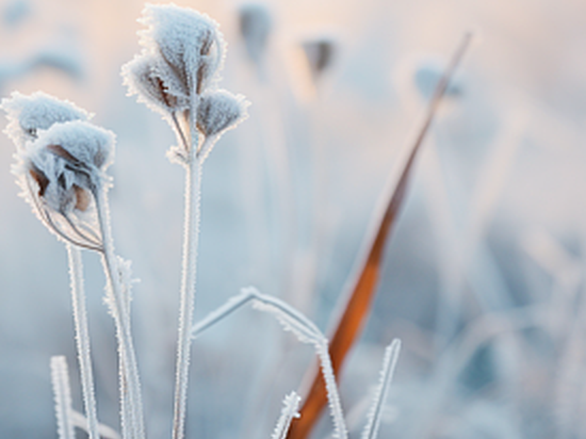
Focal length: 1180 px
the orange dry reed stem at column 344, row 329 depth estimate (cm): 28.2
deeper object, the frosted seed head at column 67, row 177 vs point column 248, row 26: point column 248, row 26
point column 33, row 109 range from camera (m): 0.200
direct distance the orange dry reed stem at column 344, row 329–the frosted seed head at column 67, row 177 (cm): 11.2
